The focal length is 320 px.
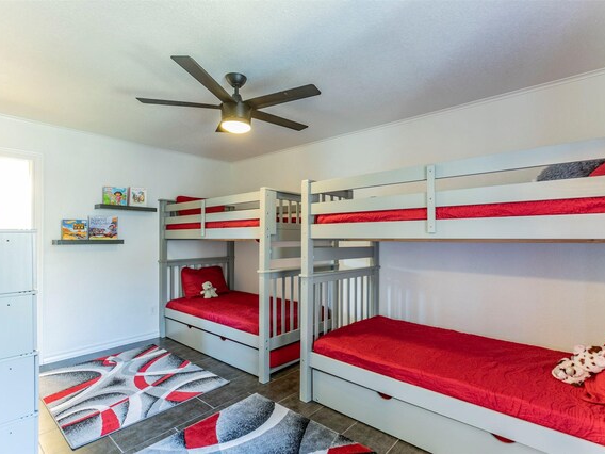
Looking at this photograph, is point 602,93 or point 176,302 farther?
point 176,302

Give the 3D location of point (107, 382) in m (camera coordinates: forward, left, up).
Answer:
(2.92, 1.73, -1.38)

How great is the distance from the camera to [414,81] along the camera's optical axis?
236cm

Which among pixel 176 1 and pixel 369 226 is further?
pixel 369 226

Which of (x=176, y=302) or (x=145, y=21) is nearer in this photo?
(x=145, y=21)

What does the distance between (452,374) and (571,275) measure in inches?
48.7

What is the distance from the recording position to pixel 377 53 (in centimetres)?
201

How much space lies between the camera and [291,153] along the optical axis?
4.16 m

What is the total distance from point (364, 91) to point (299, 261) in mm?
1806

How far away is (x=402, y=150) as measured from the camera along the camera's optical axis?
3162mm

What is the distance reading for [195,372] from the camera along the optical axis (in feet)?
10.1

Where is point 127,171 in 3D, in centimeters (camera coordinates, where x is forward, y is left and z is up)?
(398, 212, 68)

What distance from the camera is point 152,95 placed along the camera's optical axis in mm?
2640

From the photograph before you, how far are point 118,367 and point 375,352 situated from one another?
259 centimetres

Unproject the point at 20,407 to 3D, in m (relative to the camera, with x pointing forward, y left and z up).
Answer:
(1.63, 1.38, -0.88)

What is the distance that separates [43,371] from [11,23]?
9.79ft

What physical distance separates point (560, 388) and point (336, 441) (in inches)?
50.8

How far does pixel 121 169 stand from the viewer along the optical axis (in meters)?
3.94

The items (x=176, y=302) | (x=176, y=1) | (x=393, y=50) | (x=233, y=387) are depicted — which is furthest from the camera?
(x=176, y=302)

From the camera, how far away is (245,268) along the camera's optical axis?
4.67m

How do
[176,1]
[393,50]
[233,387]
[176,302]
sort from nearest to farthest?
[176,1] → [393,50] → [233,387] → [176,302]

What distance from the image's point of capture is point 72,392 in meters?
2.74

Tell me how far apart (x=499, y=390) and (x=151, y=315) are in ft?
12.8
